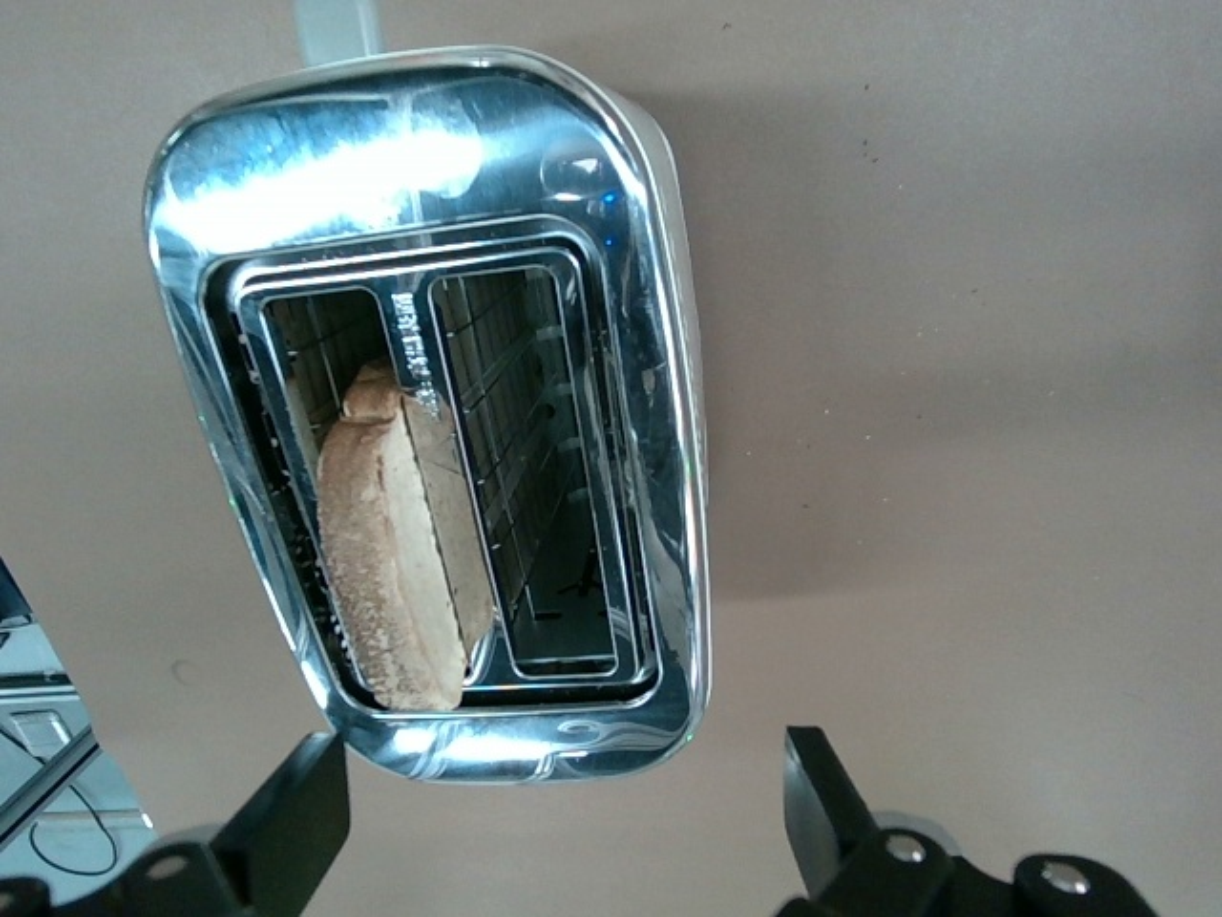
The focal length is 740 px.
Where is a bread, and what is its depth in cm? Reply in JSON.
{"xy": [396, 520], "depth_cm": 20.2}
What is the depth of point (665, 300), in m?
0.205
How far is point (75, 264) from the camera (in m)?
0.403
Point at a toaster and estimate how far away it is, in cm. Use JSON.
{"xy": [440, 228], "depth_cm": 19.7}
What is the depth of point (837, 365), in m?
0.391
